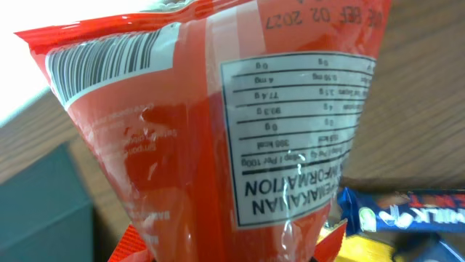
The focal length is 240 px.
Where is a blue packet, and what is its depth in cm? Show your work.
Pixel: (425, 210)
Edge pixels: (401, 193), (401, 231)
Size in the image = 231 - 193 = 38 px
Real size: about 2.8 cm
Distance = focal length * real size / size in the image = 240 * 2.8 / 38 = 17.7 cm
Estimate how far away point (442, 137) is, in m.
0.183
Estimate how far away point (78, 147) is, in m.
0.279
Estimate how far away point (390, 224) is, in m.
0.180
